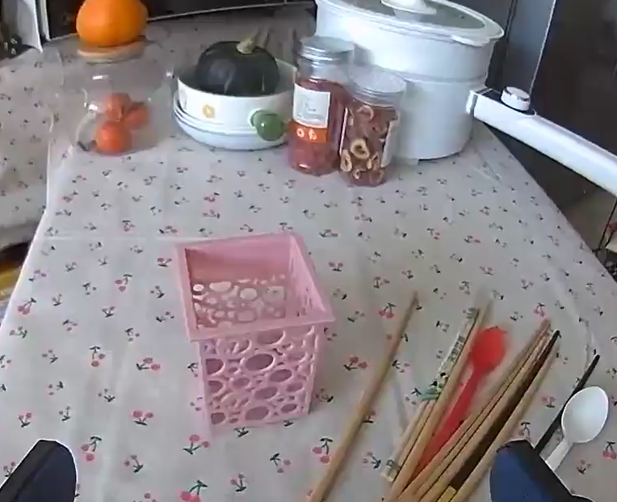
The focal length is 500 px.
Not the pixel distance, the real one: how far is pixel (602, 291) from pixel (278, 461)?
0.384 meters
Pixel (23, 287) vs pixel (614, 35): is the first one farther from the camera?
nope
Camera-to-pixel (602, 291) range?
0.459 meters
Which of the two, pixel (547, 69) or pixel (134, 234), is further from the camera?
pixel (547, 69)
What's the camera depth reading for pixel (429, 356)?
0.372 meters
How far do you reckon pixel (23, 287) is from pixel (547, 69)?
0.796 meters
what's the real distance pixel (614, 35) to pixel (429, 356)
0.907 meters
